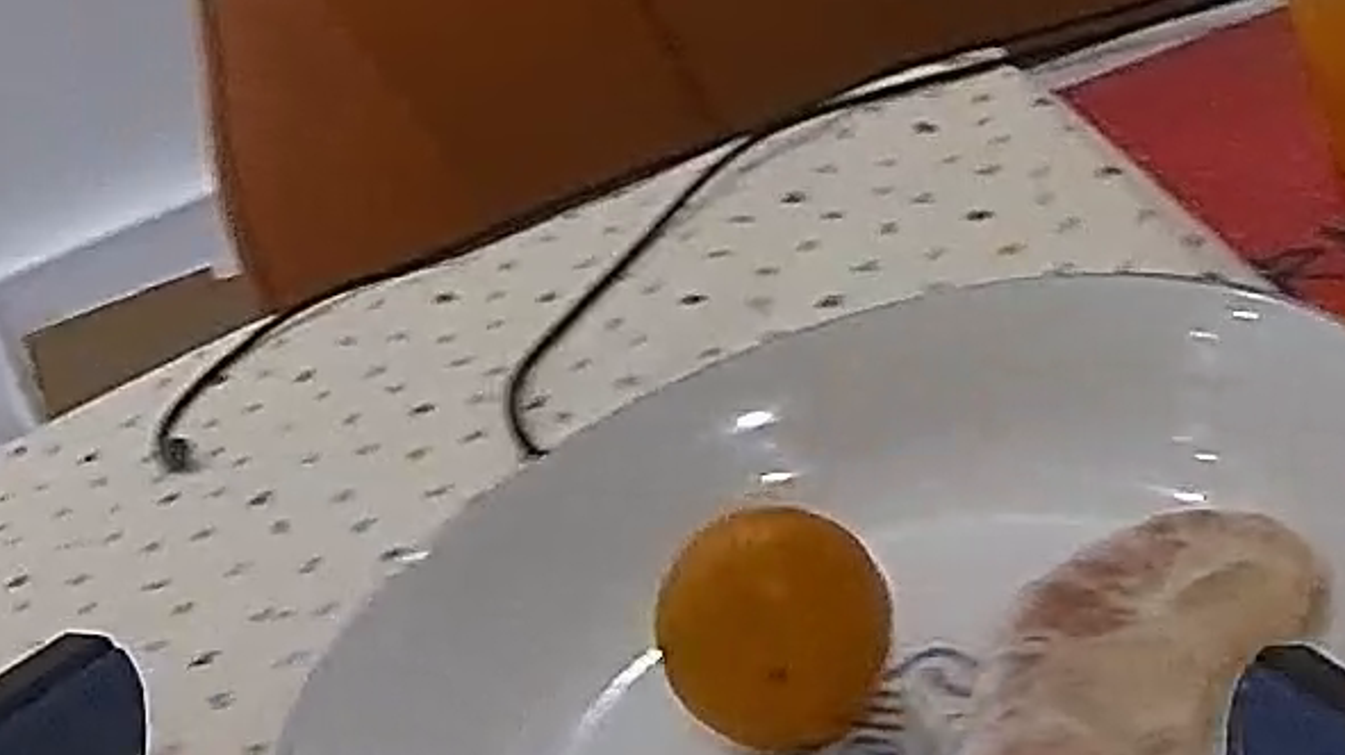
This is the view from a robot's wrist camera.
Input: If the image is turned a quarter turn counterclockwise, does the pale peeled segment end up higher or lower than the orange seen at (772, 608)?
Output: higher
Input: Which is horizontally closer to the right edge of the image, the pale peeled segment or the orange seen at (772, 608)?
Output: the pale peeled segment
